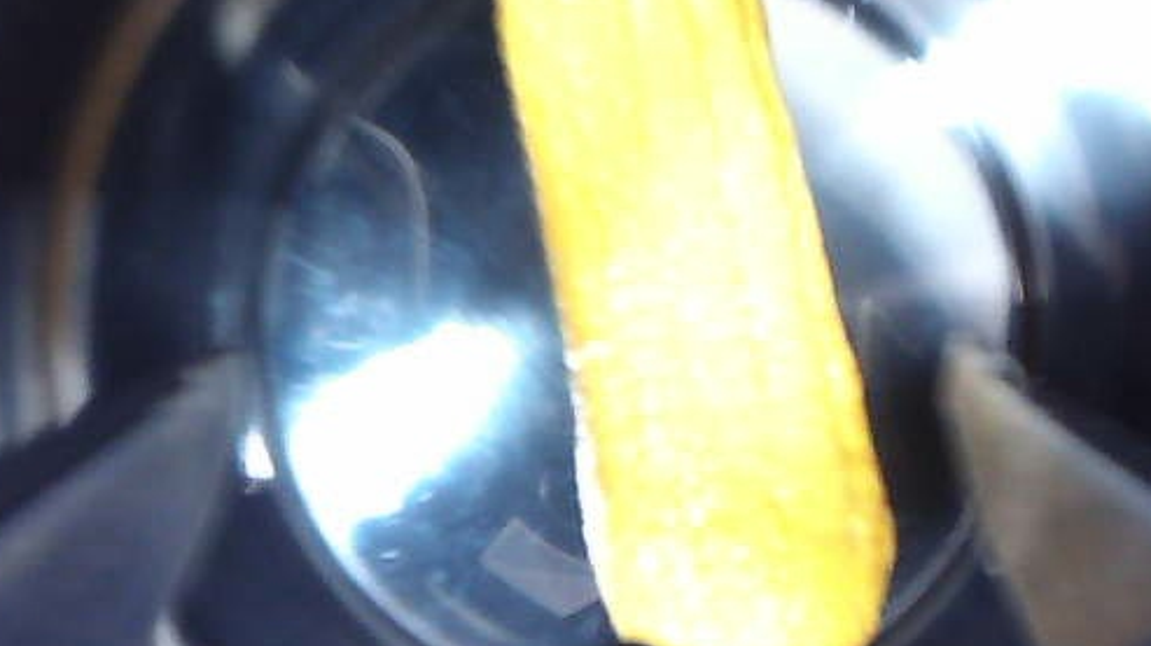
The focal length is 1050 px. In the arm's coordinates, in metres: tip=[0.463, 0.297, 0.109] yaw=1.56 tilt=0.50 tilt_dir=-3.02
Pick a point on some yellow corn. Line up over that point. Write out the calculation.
Yellow corn: pixel (736, 521)
Going straight down, the gripper lands at: (617, 372)
Gap right in the picture ≈ 0.014 m
Gap up in the picture ≈ -0.016 m
Picture right, in the arm's axes = (cos(yaw), sin(yaw)) = (cos(1.56), sin(1.56)) = (0.011, 1.000)
Picture up, in the arm's axes = (-sin(yaw), cos(yaw)) = (-1.000, 0.011)
Move = gap right * picture right + gap up * picture up = 0.014 * (0.011, 1.000) + (-0.016) * (-1.000, 0.011) = (0.016, 0.014) m
New position = tip + move = (0.463, 0.297) + (0.016, 0.014) = (0.479, 0.311) m
Distance to move = sqrt(0.016^2 + 0.014^2) = 0.021 m
Already lined up (within 0.02 m)? 0.021 >= 0.02, so no
